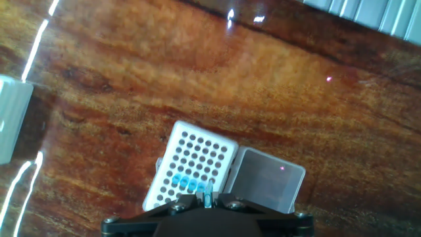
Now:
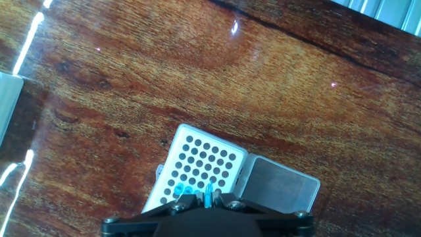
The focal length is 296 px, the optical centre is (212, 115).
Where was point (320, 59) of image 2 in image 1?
[304, 59]
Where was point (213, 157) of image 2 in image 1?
[206, 149]
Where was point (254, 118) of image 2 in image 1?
[245, 113]
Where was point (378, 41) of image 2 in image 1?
[357, 41]
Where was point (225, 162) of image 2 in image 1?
[217, 154]
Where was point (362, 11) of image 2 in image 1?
[341, 14]
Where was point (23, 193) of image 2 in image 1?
[37, 187]
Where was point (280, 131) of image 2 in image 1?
[269, 125]
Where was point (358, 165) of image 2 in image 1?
[341, 154]
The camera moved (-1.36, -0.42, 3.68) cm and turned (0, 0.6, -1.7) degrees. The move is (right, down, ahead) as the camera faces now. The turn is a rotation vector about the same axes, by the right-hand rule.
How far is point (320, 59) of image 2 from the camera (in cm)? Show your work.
Match in image 1: (304, 59)
Lens distortion: small
Without the rotation = (304, 59) rotated by (0, -0.6, 1.7) degrees = (302, 62)
Disparity in x = 302 - 320 = -18 px
Pixels from centre = 302 - 212 = 90 px
Depth = (focal length × move right - pixels from centre × move ahead) / disparity = (296 × (-1.36) - 90 × 3.68) / (-18) = (-402.56 - 331.2) / (-18) = -733.76 / (-18) = 40.8 cm
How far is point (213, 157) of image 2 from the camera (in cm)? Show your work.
Match in image 1: (206, 149)
Lens distortion: small
Without the rotation = (206, 149) rotated by (0, -0.6, 1.7) degrees = (202, 149)
Disparity in x = 202 - 213 = -11 px
Pixels from centre = 202 - 212 = -10 px
Depth = (focal length × move right - pixels from centre × move ahead) / disparity = (296 × (-1.36) - (-10) × 3.68) / (-11) = (-402.56 - (-36.8)) / (-11) = -365.76 / (-11) = 33.3 cm
